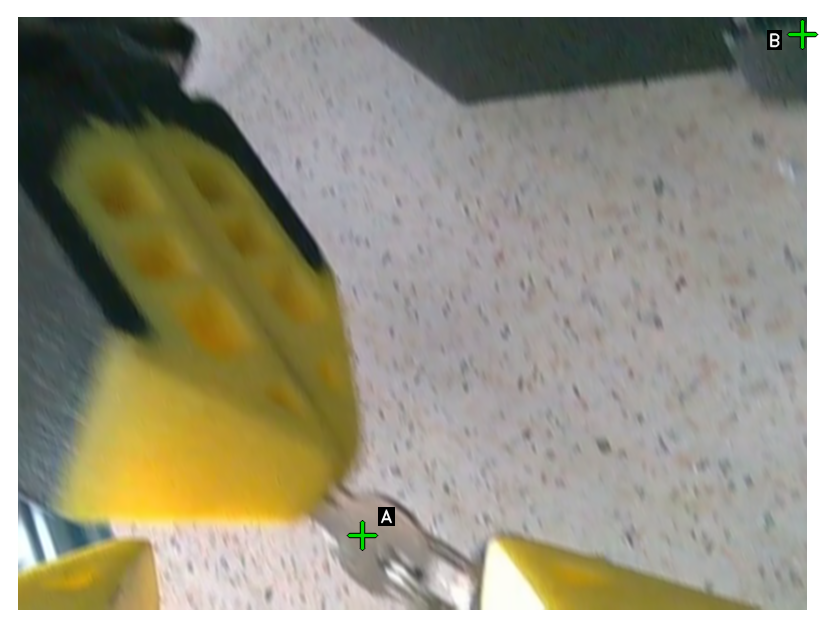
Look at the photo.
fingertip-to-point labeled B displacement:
right by 0.11m, up by 0.05m and forward by 0.10m
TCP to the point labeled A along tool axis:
0.02m
